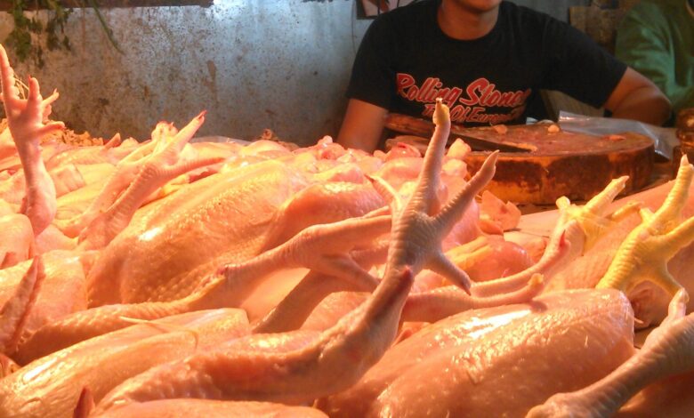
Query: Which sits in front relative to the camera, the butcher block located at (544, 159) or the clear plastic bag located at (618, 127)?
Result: The butcher block
